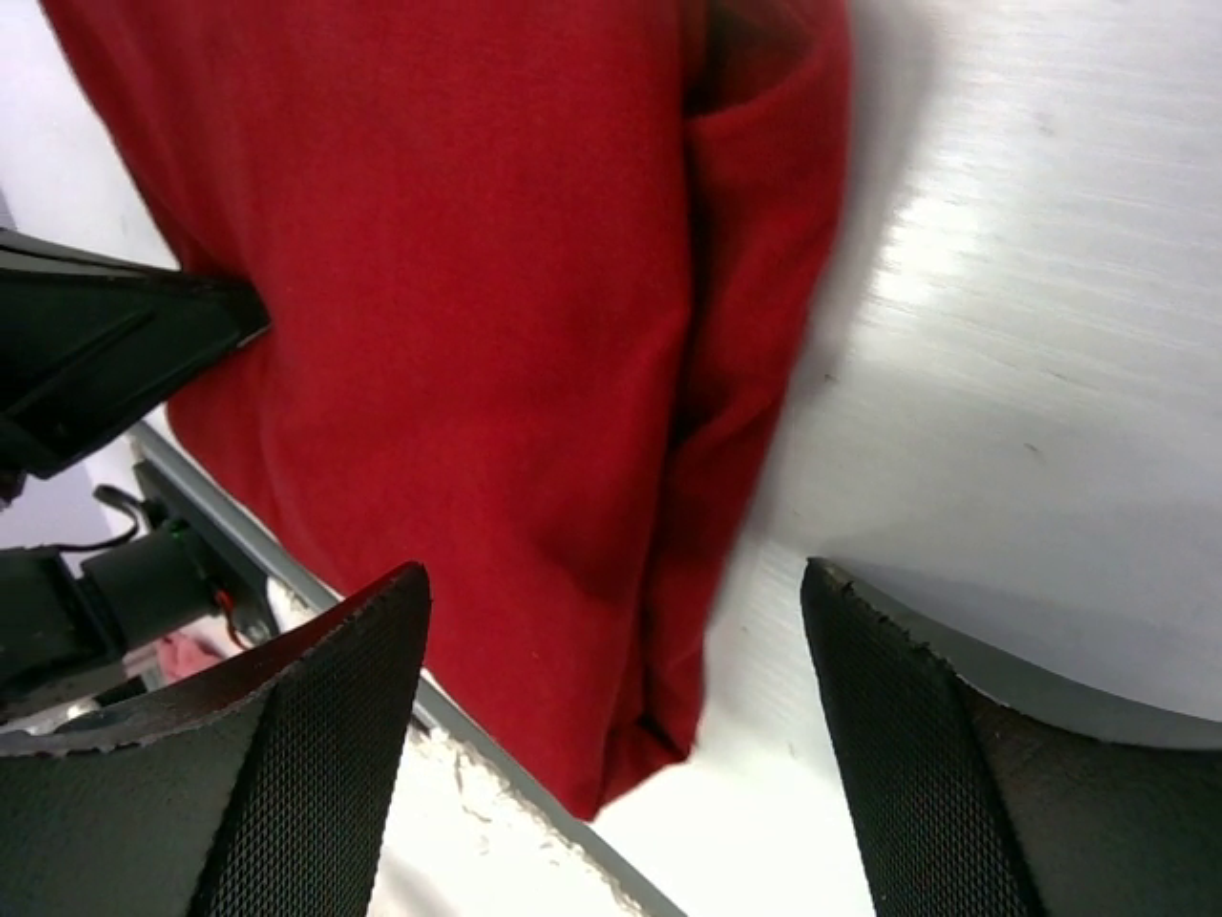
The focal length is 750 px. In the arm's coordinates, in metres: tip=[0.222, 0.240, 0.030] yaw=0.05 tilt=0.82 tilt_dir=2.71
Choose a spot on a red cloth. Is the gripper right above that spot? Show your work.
Red cloth: pixel (531, 230)
Spot straight below the gripper: (619, 560)
Offset right in the image ~ -0.017 m
Offset up in the image ~ 0.062 m
Image right, in the arm's axes = (cos(yaw), sin(yaw)) = (cos(0.05), sin(0.05)) = (0.999, 0.050)
Image up, in the arm's axes = (-sin(yaw), cos(yaw)) = (-0.050, 0.999)
Move = offset right * image right + offset up * image up = -0.017 * (0.999, 0.050) + 0.062 * (-0.050, 0.999) = (-0.020, 0.061) m
Goal = tip + move = (0.222, 0.240) + (-0.020, 0.061) = (0.202, 0.301) m
Distance to move = sqrt((-0.020)**2 + 0.061**2) = 0.064 m
Lined up (within 0.02 m)? 0.064 >= 0.02, so no
